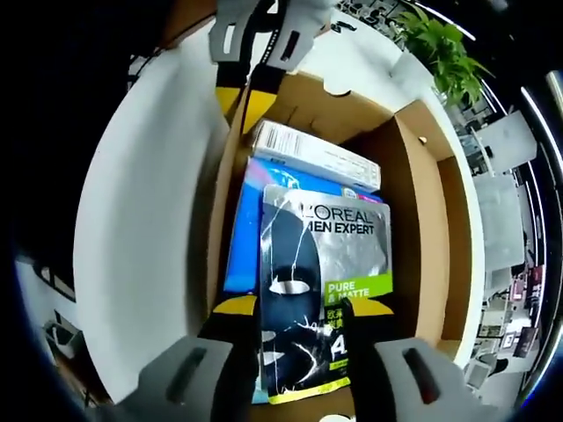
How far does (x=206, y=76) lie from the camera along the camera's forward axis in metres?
0.20

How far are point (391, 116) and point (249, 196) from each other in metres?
0.18

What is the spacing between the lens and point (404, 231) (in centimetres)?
14.8

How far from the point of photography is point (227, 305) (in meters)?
0.09

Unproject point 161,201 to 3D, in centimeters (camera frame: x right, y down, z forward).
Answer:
(-13.3, -1.4, 15.2)

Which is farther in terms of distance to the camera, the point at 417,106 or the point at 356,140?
the point at 356,140

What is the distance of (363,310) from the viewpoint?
87 mm

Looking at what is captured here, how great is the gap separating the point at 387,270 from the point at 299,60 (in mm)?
189

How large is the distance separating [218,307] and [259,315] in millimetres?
25

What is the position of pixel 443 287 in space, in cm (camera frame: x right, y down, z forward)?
(20.1, 9.6, 17.4)

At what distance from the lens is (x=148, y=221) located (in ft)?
0.47

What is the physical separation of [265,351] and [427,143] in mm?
304

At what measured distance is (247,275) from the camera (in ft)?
0.36

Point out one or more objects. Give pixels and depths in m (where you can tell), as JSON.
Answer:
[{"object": "white barcode carton", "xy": [312, 154], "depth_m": 0.142}, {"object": "potted plant", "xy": [435, 44]}, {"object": "blue pack", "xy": [242, 237], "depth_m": 0.116}]

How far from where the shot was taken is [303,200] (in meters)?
0.13

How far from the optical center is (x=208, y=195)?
0.562 feet

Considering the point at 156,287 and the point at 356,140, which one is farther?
the point at 356,140

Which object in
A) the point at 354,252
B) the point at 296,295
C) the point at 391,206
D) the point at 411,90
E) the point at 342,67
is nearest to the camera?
the point at 296,295
